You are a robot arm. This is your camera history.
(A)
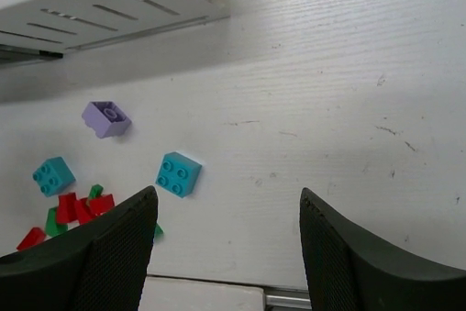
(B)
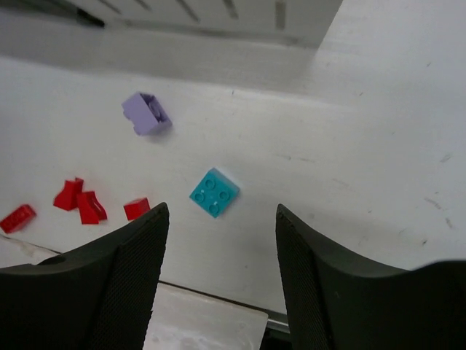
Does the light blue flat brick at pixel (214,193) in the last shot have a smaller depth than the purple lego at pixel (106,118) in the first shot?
Yes.
